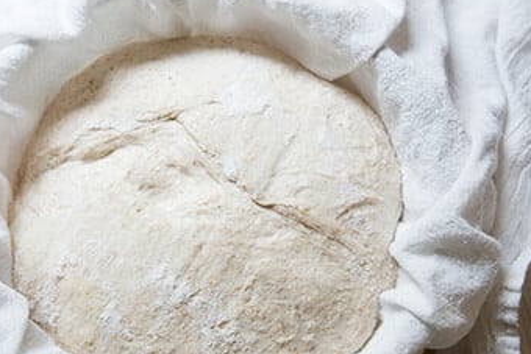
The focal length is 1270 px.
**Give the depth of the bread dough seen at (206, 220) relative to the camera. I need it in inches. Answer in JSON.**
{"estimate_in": 25.3}

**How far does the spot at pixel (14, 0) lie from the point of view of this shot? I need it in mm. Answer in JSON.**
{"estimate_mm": 688}

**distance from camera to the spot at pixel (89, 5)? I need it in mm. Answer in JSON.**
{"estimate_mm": 658}

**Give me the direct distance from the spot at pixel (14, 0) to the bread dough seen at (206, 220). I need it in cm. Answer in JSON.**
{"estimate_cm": 16.6}

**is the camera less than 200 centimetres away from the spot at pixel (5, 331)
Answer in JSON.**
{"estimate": true}

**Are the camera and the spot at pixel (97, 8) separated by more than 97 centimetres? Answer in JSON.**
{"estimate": false}

